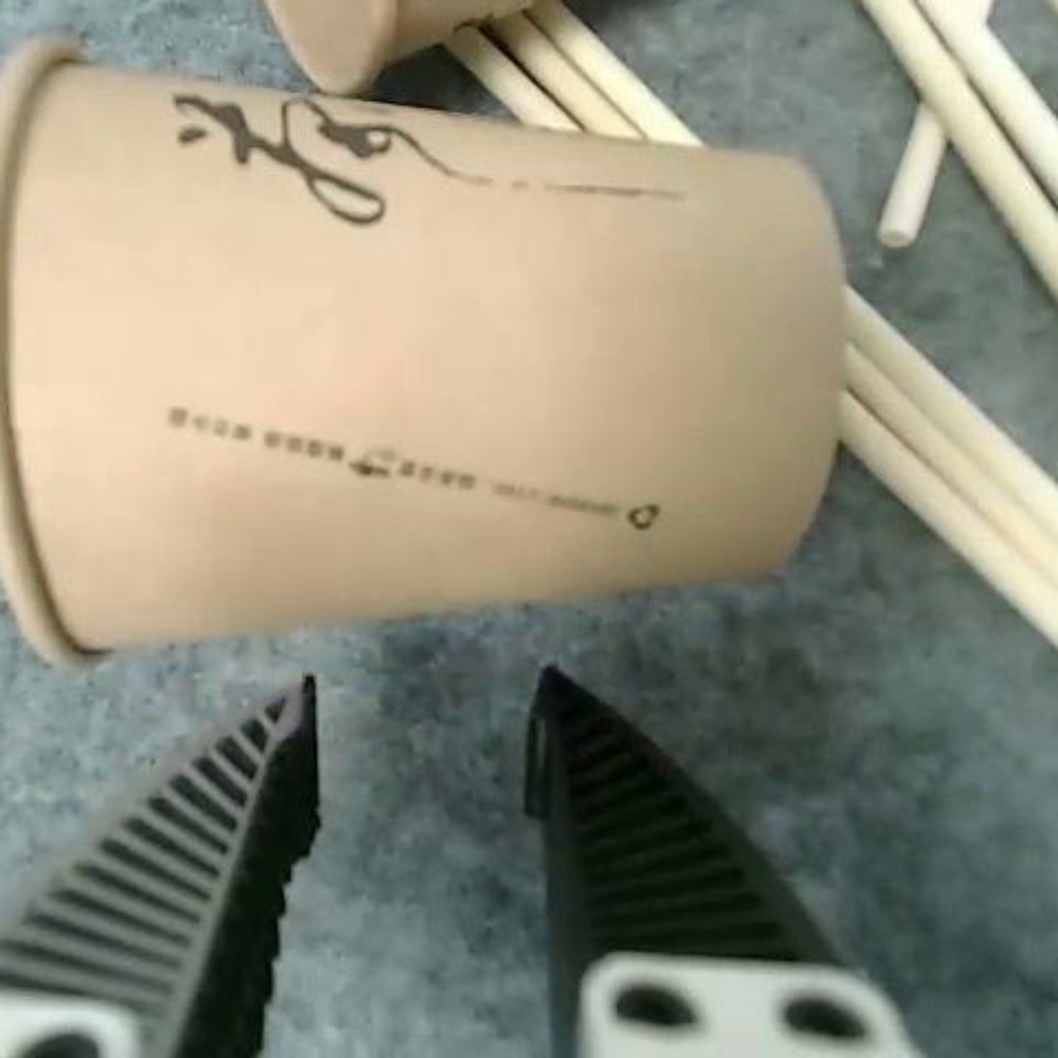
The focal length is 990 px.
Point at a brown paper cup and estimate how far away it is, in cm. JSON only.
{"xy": [362, 364], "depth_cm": 9.1}
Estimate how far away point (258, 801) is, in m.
0.10
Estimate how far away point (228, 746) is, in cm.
11.3
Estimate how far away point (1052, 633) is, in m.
0.14
